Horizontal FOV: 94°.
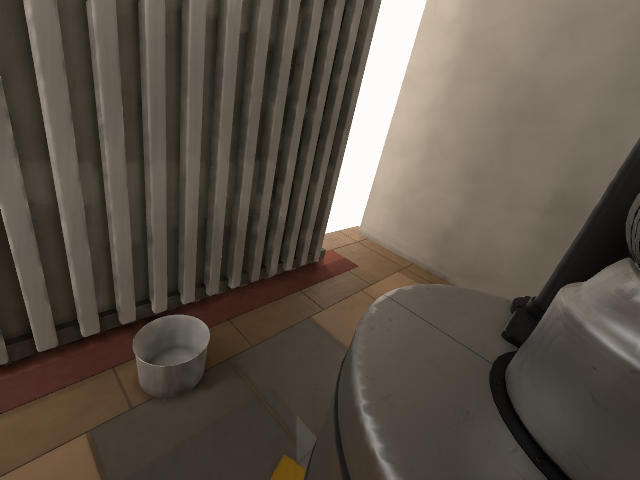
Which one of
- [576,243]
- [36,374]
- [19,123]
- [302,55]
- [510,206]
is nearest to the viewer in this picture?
[576,243]

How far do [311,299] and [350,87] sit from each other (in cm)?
148.1

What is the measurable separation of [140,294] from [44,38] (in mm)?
1140

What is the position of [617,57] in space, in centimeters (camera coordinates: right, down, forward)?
(188.7, -115.8, 187.9)

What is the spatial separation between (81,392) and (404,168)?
9.434 feet

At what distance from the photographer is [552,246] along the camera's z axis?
7.464 ft

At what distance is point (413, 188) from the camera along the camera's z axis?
2.95 meters

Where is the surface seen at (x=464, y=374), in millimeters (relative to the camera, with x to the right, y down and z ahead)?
(121, 112, 247)

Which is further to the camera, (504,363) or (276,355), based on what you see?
(276,355)

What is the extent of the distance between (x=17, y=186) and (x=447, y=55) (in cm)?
295.9

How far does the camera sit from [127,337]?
1.53 meters

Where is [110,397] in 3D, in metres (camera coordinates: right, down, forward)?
(-0.889, 0.668, 1.257)

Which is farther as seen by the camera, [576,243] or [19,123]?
[19,123]

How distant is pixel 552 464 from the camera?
0.629 ft

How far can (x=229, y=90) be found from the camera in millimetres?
1366

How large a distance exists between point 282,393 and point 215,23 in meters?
1.71

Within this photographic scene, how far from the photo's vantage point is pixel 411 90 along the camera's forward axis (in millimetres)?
2791

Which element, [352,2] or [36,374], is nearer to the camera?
[36,374]

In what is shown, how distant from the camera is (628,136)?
1.91m

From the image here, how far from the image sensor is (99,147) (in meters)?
1.18

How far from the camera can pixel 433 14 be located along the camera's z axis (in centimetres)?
254.9

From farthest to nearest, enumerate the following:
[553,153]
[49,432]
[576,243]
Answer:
1. [553,153]
2. [49,432]
3. [576,243]

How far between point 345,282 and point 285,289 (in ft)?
1.79
